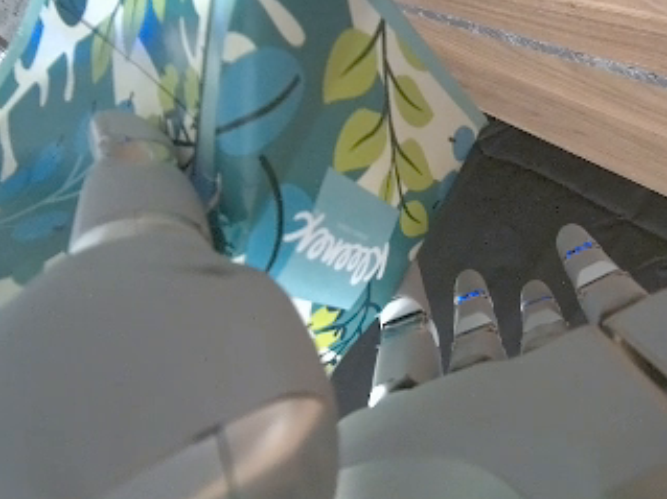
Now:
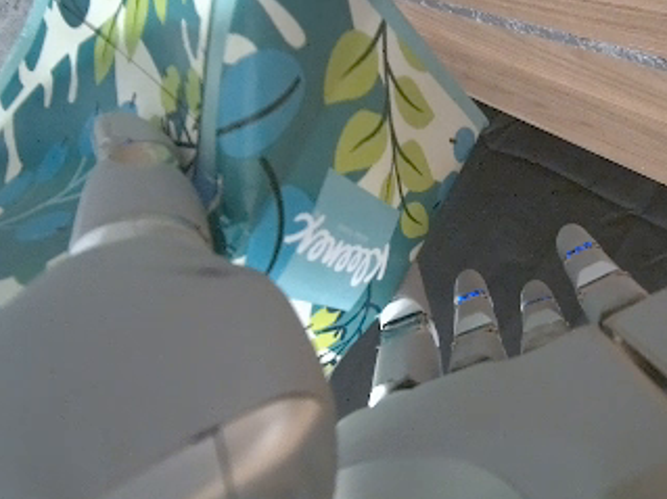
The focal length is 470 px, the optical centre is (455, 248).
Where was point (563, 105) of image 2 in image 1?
[557, 114]
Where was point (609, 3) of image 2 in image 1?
[603, 21]
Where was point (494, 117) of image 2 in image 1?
[490, 122]
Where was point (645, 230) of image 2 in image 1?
[636, 235]
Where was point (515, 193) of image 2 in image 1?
[510, 198]
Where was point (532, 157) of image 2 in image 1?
[526, 163]
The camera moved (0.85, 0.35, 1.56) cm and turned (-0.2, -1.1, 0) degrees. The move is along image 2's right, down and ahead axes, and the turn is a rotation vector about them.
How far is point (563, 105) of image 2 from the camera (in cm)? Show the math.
Same point in image 1: (557, 114)
Lens distortion: small, but non-square pixels can throw off triangulation
Depth by eye ≈ 61.6 cm
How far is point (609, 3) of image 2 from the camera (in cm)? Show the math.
Same point in image 1: (603, 21)
Lens distortion: small, but non-square pixels can throw off triangulation
Depth by eye ≈ 37.0 cm
